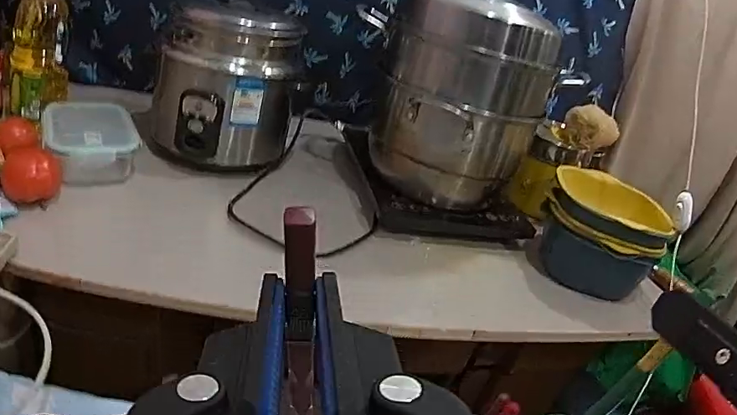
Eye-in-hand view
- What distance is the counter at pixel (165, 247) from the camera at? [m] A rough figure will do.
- 0.63 meters.
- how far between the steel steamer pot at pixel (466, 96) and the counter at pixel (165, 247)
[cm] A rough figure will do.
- roughly 46 centimeters
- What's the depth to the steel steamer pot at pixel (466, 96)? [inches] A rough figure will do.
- Looks like 28 inches.
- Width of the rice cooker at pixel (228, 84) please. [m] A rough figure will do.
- Just about 0.22 meters.
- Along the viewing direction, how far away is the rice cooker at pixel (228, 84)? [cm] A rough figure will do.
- Around 77 centimeters.
